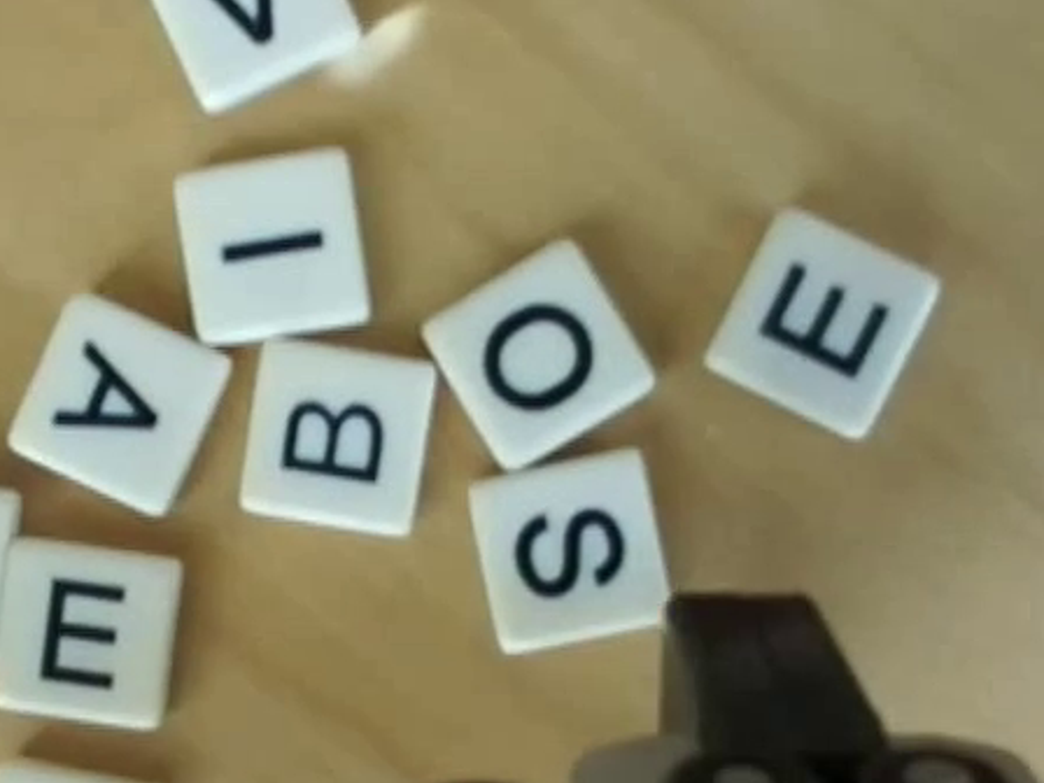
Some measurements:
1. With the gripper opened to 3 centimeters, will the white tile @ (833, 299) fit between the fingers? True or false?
true
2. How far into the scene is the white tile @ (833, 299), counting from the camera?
~18.0 centimeters
